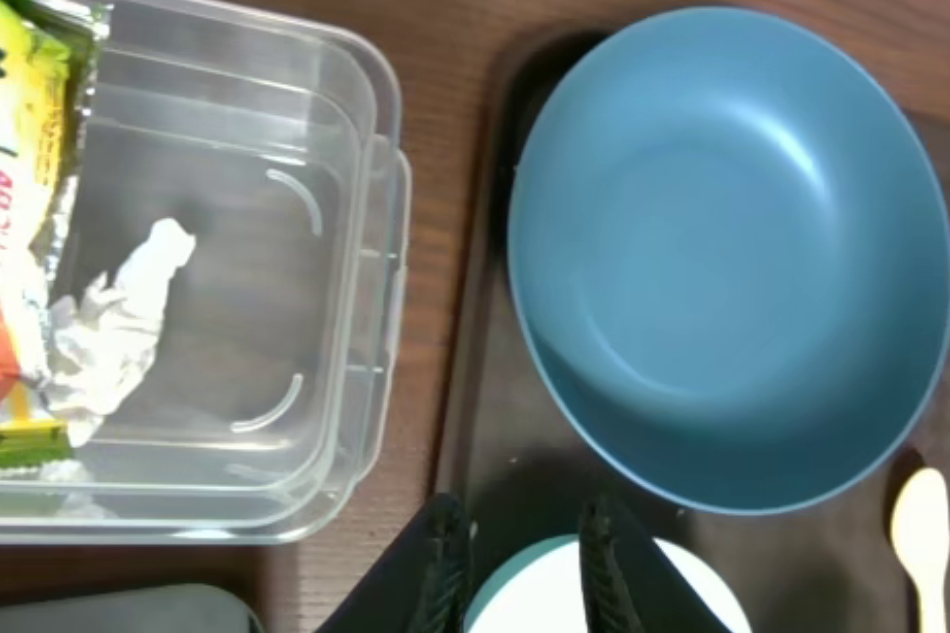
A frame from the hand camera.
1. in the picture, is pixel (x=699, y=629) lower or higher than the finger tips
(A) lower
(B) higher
(A)
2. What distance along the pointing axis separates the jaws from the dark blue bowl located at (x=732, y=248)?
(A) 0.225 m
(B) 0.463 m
(A)
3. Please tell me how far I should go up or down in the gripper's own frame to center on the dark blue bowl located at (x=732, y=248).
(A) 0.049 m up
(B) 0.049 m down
(B)
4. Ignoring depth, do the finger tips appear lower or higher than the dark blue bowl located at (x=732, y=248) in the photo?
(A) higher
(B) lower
(B)
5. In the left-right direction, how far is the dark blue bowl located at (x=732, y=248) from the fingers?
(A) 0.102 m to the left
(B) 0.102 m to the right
(B)
